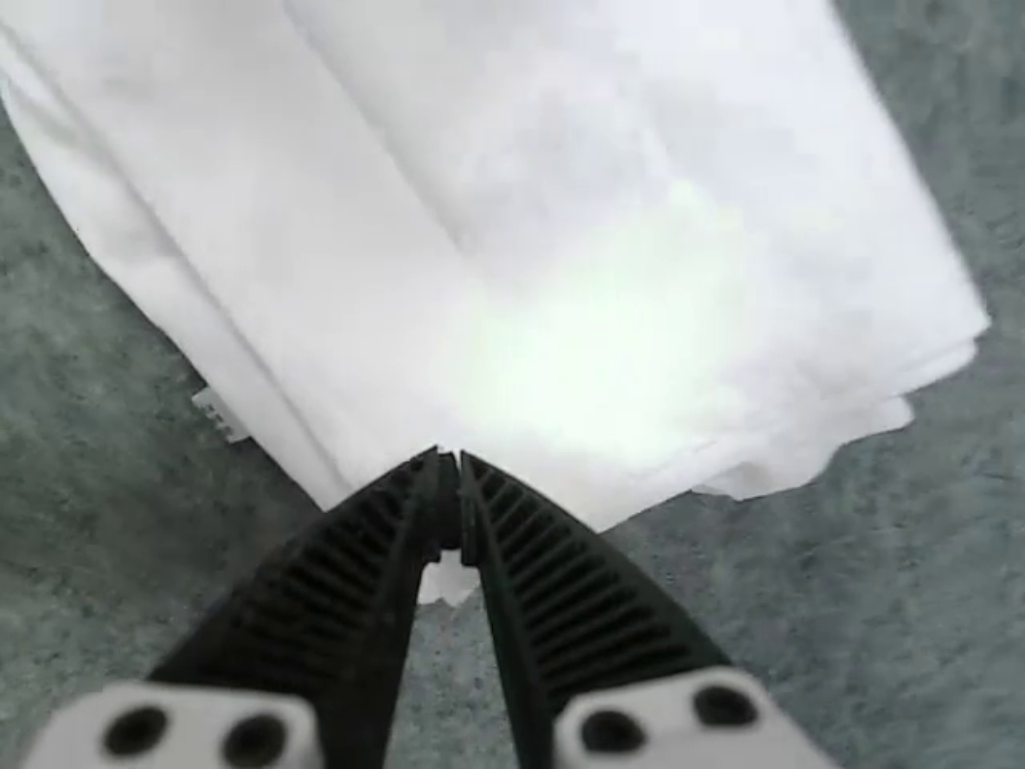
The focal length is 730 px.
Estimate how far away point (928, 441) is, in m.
0.20
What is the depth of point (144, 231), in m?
0.17
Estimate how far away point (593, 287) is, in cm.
16.9
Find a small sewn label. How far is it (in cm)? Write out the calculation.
Position in the image: (209, 401)
Endpoints: (199, 392), (242, 440)
Apparent size = sqrt((242 - 199)^2 + (440 - 392)^2) = 64 px
Actual size: about 1.6 cm
Distance from the camera = focal length * actual size / apparent size = 730 * 1.6 / 64 = 18.2 cm
